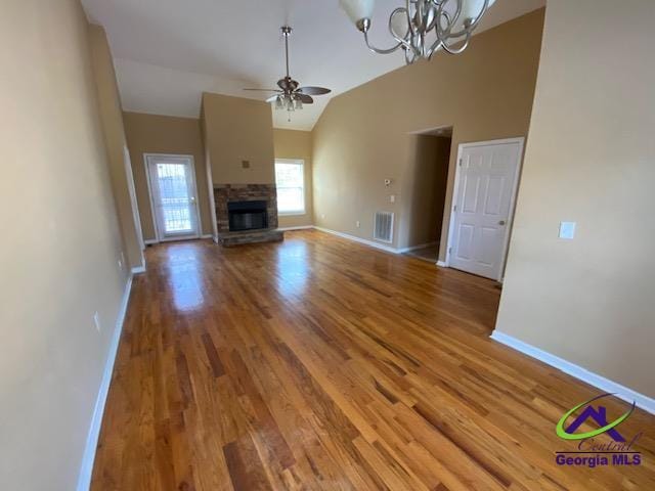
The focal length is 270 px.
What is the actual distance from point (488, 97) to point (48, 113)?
178 inches

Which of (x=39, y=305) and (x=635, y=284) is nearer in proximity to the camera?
(x=39, y=305)

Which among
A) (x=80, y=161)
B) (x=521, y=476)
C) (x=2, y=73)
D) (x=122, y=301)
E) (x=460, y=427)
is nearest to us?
(x=2, y=73)

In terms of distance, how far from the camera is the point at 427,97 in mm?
4418

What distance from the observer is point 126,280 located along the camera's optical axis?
12.0ft

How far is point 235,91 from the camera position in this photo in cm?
574

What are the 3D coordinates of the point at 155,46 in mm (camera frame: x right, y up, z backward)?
(-2692, 3107, -4246)

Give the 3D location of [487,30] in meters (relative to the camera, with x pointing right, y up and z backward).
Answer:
(2.08, 2.80, -3.54)

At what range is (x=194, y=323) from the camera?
2789 mm

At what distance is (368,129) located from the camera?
5.68 metres

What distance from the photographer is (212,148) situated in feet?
19.1

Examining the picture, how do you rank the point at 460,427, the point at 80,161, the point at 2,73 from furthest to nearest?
the point at 80,161 > the point at 460,427 > the point at 2,73

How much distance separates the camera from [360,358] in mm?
2244

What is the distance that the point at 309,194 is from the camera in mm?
8234

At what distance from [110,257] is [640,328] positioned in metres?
4.40

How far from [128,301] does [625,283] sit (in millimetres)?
4689

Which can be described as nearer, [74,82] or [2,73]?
[2,73]

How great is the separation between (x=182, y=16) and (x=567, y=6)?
4.14m

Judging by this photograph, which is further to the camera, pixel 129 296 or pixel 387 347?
pixel 129 296

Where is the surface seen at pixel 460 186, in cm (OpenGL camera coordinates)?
(206, 92, -424)

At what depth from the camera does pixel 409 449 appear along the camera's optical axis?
1.49 meters

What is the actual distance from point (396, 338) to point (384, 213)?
3506 mm

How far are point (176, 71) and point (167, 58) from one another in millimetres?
429
